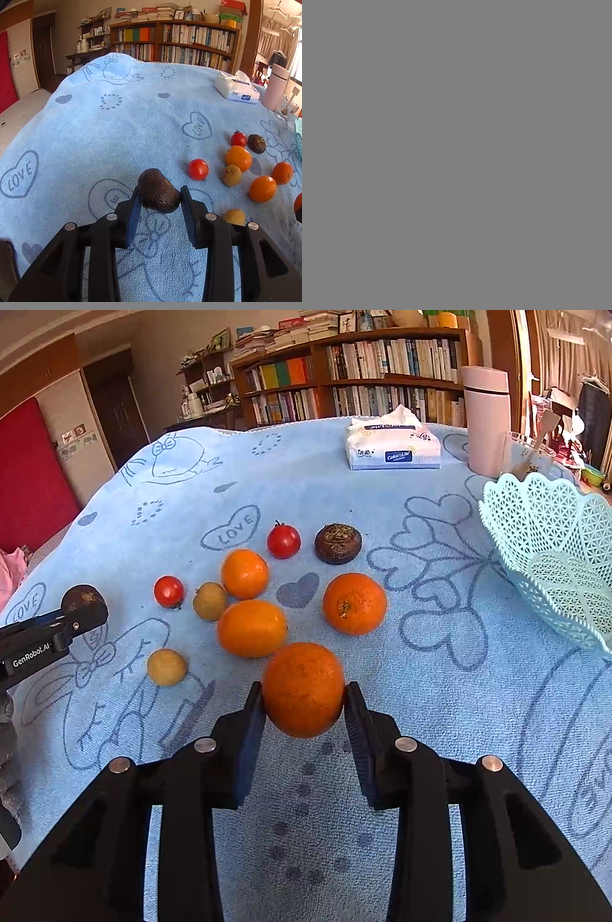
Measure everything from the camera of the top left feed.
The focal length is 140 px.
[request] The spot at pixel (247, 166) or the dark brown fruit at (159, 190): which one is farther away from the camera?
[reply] The spot at pixel (247, 166).
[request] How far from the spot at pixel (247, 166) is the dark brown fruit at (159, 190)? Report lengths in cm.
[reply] 14.4 centimeters.
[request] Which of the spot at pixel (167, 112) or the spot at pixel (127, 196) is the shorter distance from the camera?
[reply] The spot at pixel (127, 196).
